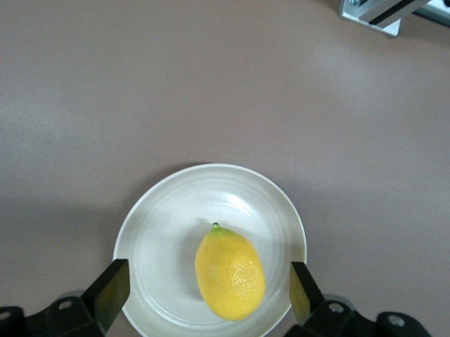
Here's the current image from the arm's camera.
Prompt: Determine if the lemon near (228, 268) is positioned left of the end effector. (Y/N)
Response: N

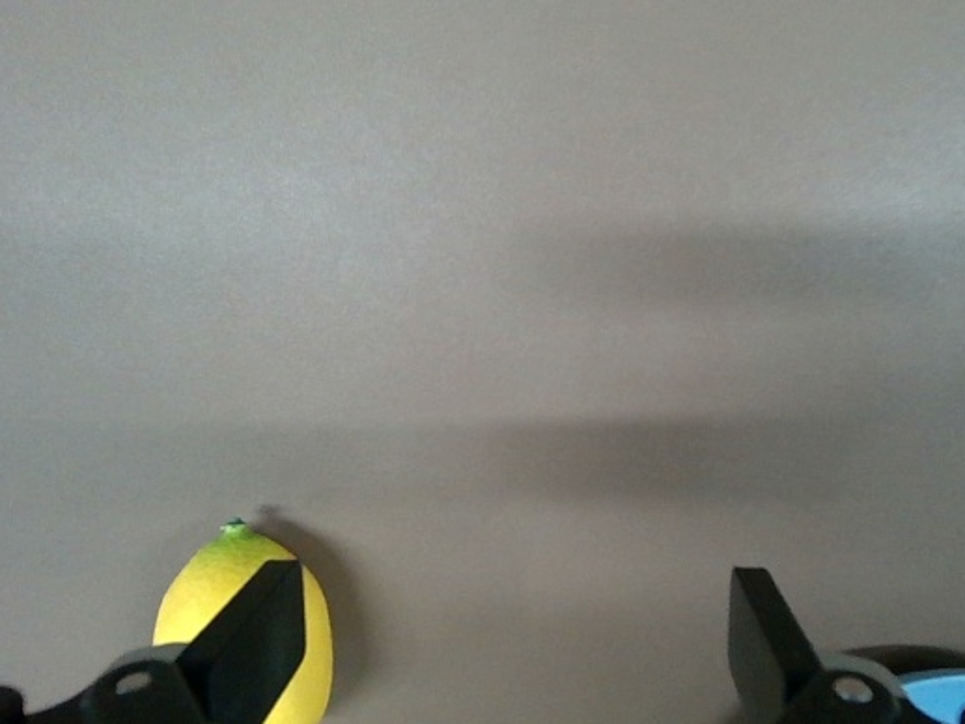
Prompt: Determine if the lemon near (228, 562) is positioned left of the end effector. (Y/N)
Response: Y

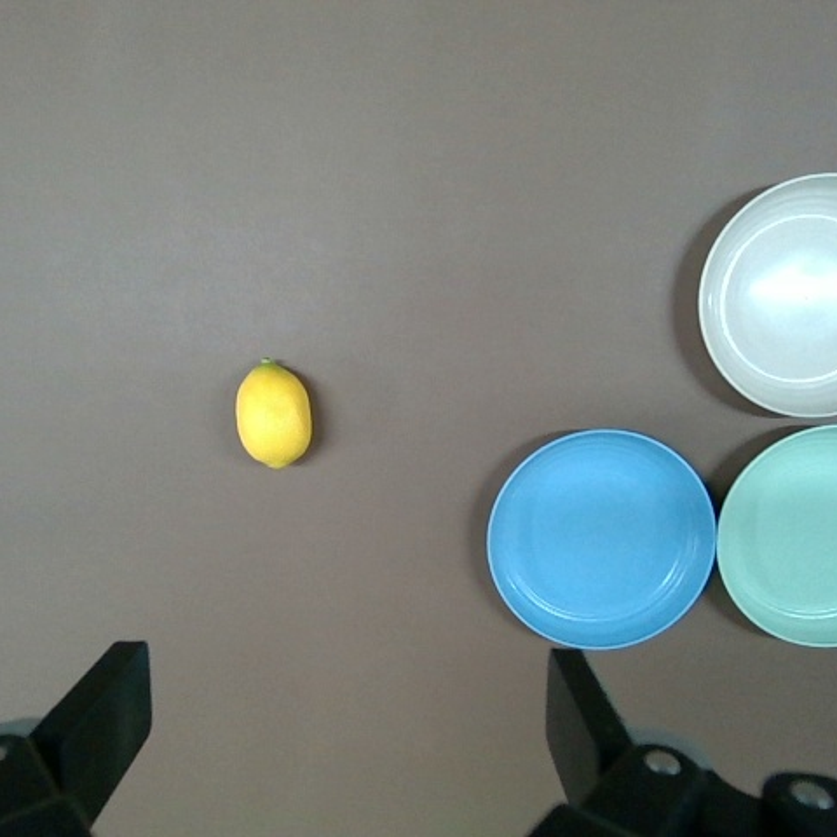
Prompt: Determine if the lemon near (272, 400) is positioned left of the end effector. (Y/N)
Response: Y

